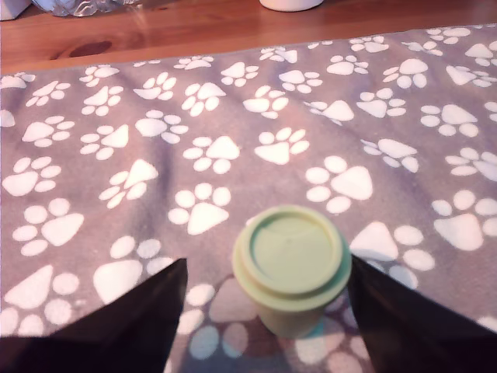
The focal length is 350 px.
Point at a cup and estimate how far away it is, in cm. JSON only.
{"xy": [292, 258], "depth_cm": 10.5}
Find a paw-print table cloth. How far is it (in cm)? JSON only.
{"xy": [138, 165], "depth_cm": 20.3}
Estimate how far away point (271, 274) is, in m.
0.103
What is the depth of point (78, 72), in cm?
29.5
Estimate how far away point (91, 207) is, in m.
0.182
